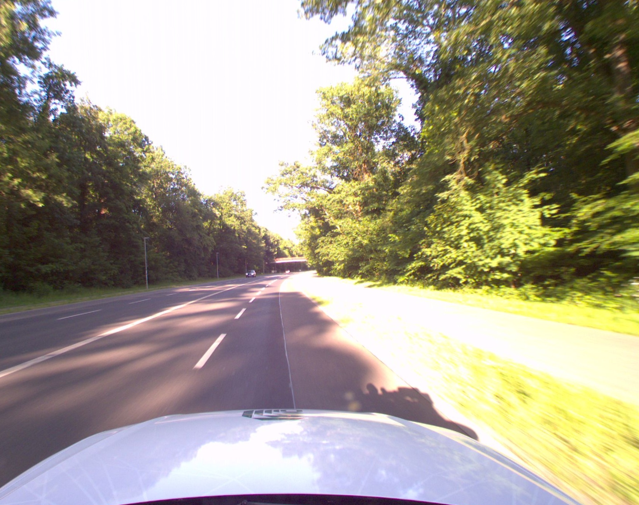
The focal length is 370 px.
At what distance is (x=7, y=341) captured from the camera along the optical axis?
745cm

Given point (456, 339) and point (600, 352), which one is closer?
point (600, 352)

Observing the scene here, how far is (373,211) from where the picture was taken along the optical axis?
38187 millimetres

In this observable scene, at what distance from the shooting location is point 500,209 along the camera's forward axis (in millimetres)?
14646

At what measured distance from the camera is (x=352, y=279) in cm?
3957

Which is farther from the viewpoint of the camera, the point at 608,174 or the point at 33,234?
the point at 33,234

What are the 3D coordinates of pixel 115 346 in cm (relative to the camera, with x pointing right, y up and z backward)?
(-430, -193, -711)

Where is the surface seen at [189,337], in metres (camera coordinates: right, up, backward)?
(-3.07, -1.97, -8.19)

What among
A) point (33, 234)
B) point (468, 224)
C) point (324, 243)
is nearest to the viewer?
point (468, 224)

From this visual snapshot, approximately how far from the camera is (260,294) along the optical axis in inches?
940

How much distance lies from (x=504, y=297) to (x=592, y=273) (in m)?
2.73

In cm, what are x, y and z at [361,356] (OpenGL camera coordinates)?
(68, -183, -664)

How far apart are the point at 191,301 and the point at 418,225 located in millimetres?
15444

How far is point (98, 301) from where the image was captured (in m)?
18.3

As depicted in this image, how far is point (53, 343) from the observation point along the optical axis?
7168mm

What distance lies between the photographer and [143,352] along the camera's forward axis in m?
6.59

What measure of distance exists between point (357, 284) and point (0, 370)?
96.4 feet

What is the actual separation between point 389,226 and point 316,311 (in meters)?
23.3

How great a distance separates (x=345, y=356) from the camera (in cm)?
663

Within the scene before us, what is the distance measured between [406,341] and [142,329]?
6664mm

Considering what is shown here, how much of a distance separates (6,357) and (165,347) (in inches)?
111

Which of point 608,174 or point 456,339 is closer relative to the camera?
point 456,339

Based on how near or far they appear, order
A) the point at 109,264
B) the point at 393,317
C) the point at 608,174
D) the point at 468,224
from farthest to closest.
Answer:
the point at 109,264 > the point at 608,174 > the point at 468,224 > the point at 393,317
